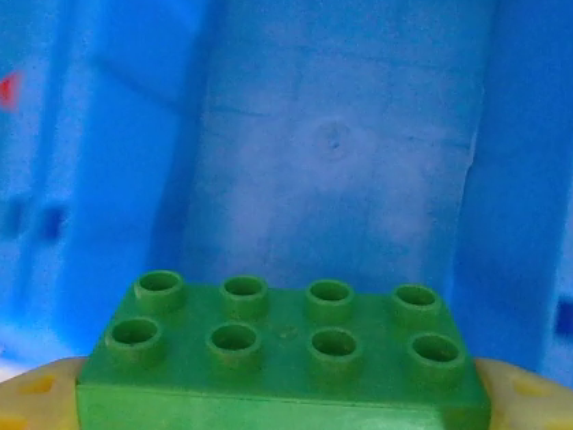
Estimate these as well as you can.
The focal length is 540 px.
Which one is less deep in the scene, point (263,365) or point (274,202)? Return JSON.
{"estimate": "point (263,365)"}

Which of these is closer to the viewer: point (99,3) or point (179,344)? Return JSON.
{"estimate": "point (179,344)"}

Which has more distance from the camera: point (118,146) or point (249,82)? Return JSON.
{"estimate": "point (249,82)"}

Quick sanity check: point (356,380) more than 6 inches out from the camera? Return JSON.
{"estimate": false}

